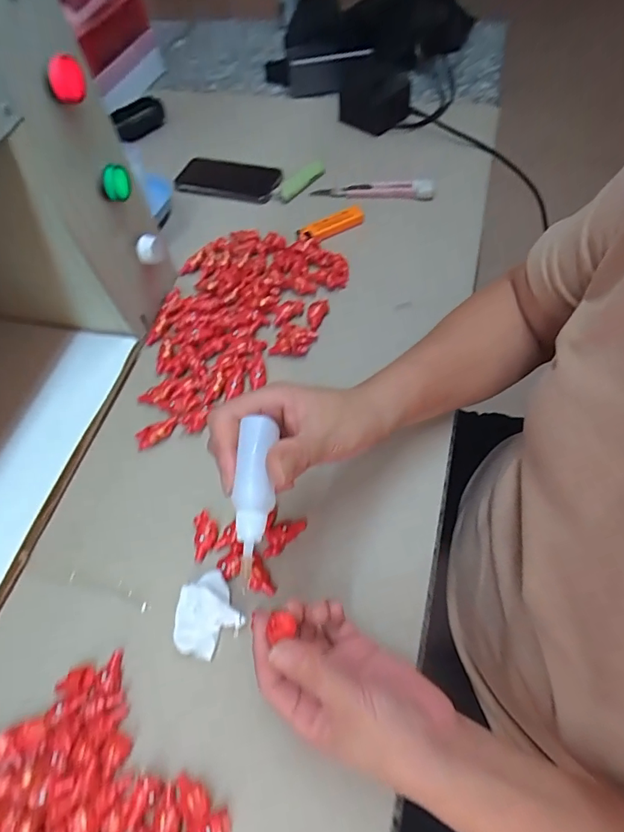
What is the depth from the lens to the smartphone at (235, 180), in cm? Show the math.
Opposite edges: (179, 173), (276, 188)
True size across the view ≈ 13.0 cm
Size in the image = √((276 − 179)² + (188 − 173)²) = 98 px
Focal length ≈ 460 px
Depth = focal length × true size / size in the image = 460 × 13.0 / 98 = 61.0 cm
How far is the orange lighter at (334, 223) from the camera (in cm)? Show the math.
Opposite edges: (300, 238), (362, 211)
True size across the view ≈ 7.9 cm
Size in the image = √((362 − 300)² + (238 − 211)²) = 68 px
Depth = focal length × true size / size in the image = 460 × 7.9 / 68 = 53.4 cm
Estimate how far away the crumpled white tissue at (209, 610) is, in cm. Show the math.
Opposite edges: (211, 570), (211, 661)
True size across the view ≈ 6.5 cm
Size in the image = 661 − 570 = 91 px
Depth = focal length × true size / size in the image = 460 × 6.5 / 91 = 32.9 cm
